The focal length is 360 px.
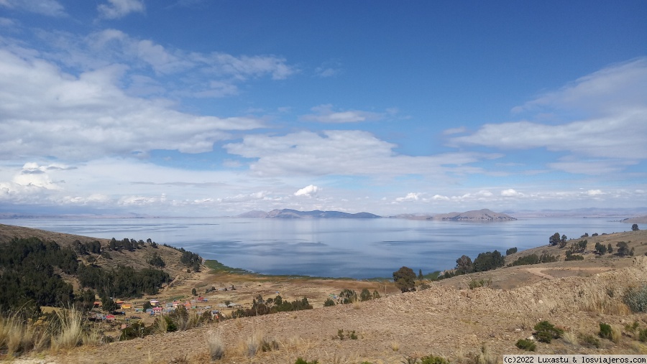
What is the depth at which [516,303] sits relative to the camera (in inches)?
445

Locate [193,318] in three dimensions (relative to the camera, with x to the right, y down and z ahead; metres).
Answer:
(-3.48, 3.67, 9.79)

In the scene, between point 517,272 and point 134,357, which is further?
point 517,272

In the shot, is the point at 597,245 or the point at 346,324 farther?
the point at 597,245

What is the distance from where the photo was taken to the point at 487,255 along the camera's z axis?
182 ft

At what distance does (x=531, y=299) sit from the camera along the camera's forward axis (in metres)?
11.5

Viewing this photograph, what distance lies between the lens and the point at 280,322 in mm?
10227

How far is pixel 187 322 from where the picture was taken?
31.2 feet

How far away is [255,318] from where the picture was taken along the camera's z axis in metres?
10.7

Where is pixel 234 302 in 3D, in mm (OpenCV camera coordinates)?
(-10357, 14088, 42531)

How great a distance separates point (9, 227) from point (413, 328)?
8985cm

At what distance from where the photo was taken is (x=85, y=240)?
256 feet

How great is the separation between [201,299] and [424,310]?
132 feet

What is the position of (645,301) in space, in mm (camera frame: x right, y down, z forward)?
(8560, 3168, 9680)

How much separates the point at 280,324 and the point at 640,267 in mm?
13306

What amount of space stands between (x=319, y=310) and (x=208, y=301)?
36.4m

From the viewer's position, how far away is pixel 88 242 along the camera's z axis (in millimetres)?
74562

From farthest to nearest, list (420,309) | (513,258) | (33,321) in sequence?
(513,258), (420,309), (33,321)

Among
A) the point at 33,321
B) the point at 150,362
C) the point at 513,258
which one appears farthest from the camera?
the point at 513,258

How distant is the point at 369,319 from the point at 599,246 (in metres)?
51.2

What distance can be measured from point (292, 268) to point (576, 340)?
74.4 meters

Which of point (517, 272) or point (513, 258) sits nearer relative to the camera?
point (517, 272)

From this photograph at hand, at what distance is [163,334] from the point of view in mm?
8867
